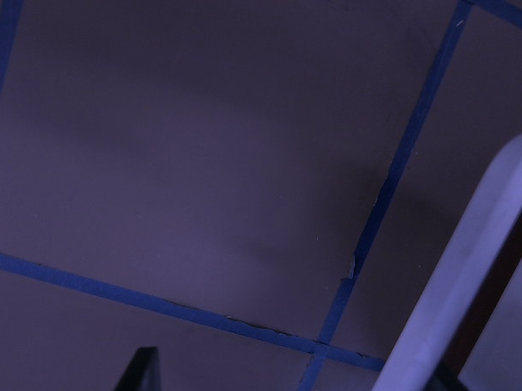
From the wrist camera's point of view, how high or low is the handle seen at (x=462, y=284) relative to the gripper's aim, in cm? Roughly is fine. Offset is 4 centimetres up.
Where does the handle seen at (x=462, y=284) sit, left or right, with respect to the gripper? The answer is right.
